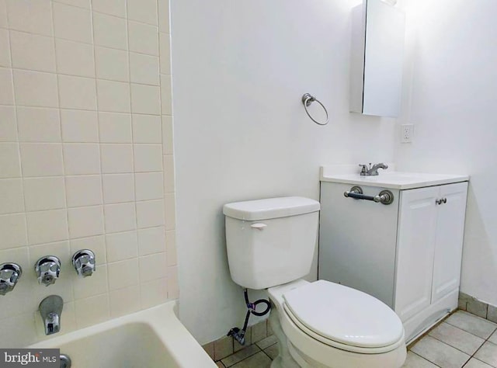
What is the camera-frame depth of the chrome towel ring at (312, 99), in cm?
162.2
